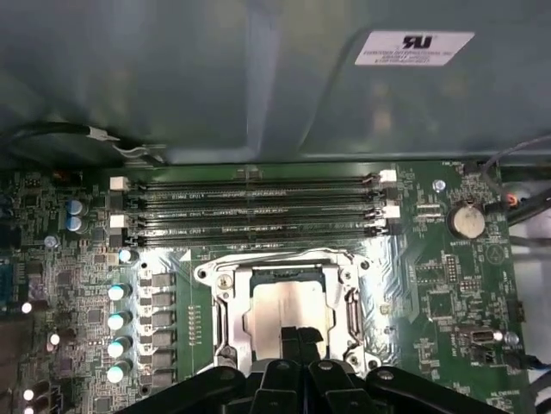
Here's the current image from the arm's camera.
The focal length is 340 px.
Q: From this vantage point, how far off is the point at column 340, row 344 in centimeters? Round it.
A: 19 centimeters
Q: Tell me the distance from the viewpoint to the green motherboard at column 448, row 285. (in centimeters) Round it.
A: 20 centimeters
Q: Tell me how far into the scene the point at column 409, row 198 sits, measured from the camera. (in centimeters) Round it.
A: 21 centimeters
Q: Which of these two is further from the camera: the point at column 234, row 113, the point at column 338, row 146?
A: the point at column 338, row 146
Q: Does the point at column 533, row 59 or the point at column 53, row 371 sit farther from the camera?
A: the point at column 53, row 371
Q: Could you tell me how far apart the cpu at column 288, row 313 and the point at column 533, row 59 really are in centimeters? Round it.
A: 15 centimeters
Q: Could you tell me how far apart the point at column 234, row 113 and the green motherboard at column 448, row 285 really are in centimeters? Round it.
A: 16 centimeters
